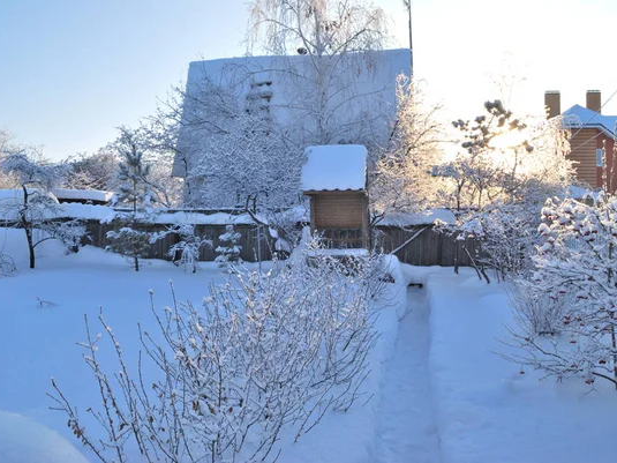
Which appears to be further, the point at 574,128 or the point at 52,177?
the point at 574,128

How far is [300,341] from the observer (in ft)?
15.1

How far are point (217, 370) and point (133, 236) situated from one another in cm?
1200

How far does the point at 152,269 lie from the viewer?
15752 mm

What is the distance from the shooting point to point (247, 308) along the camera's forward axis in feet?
13.5

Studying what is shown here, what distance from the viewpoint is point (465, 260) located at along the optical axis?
16.9 metres

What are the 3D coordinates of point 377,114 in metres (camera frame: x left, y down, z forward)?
(-2.43, -4.09, 18.70)

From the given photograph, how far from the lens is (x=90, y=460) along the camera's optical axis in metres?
4.08

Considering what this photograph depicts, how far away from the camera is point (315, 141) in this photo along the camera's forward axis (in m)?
18.1

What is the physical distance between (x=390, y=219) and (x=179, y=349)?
13.3m

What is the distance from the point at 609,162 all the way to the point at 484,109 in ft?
53.5

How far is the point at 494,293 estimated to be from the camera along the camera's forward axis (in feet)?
38.1

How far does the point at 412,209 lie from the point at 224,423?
12.9 meters

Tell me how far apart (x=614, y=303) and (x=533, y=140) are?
12.7 metres

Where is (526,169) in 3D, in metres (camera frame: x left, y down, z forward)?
(-6.21, -1.78, 15.27)

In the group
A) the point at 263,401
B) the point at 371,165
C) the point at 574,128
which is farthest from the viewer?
the point at 574,128

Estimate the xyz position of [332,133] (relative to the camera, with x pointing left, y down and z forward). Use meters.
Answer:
(-0.82, -3.35, 18.14)

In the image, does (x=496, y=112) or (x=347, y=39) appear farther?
(x=347, y=39)

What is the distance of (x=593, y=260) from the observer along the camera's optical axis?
4767 millimetres

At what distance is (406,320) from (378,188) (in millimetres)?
5883

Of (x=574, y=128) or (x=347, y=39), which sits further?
(x=574, y=128)

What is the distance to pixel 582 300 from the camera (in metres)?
5.25

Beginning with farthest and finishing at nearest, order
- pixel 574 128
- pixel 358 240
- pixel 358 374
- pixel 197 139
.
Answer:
1. pixel 574 128
2. pixel 197 139
3. pixel 358 240
4. pixel 358 374
